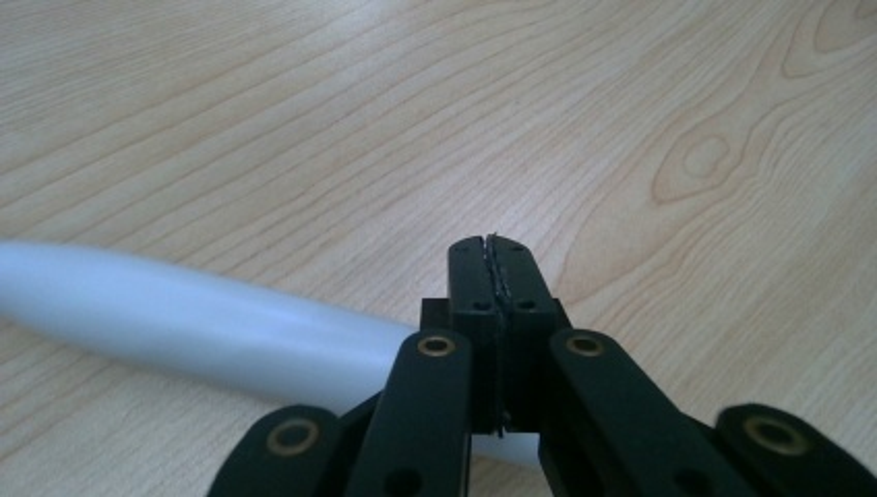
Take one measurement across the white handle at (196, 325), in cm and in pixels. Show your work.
Physical size ≈ 2.3 cm
Opposite edges: (185, 371), (209, 276)
Size in pixels = √((209 - 185)² + (371 - 276)²) = 98 px
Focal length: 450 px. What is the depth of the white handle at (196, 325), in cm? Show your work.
Depth = focal length · physical size / size in pixels = 450 · 2.3 / 98 = 10.6 cm
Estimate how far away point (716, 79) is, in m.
0.183
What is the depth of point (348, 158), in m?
0.147
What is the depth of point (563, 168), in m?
0.155
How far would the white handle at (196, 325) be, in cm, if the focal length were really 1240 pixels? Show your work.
Depth = focal length · physical size / size in pixels = 1240 · 2.3 / 98 = 29.1 cm
